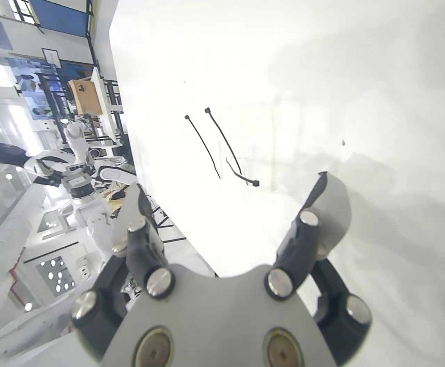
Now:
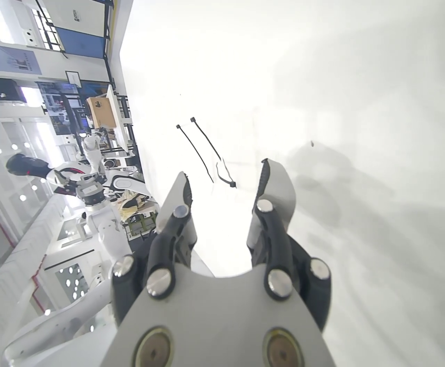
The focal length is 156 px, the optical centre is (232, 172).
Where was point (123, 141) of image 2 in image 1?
[110, 129]
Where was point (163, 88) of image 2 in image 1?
[165, 74]
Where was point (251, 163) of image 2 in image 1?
[268, 160]
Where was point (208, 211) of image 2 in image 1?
[211, 206]
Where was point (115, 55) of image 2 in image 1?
[101, 35]
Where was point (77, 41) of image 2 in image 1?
[56, 17]
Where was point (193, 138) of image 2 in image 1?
[200, 130]
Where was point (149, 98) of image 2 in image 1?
[146, 85]
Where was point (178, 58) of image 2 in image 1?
[186, 42]
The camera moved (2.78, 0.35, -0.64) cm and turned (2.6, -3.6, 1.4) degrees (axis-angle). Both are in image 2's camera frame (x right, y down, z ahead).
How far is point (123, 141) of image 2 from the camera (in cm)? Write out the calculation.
In image 1: (110, 129)
Lens distortion: small
With the camera's turn undone = (110, 129) rotated by (-2.6, 3.6, -1.4) degrees = (125, 141)
Disparity in x = 125 − 123 = 2 px, too small to triangulate
Depth by eye ≈ 163.5 cm
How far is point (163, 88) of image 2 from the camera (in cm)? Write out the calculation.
In image 1: (165, 74)
Lens distortion: small
With the camera's turn undone = (165, 74) rotated by (-2.6, 3.6, -1.4) degrees = (176, 87)
Disparity in x = 176 − 163 = 13 px
Pixels from centre = 176 − 232 = -56 px
Depth = (focal length × move right − pixels from centre × move ahead) ÷ disparity = (156 × 2.78 − (-56) × (-0.64)) ÷ 13 = (433.68 − 35.84) ÷ 13 = 397.84 ÷ 13 = 30.6 cm
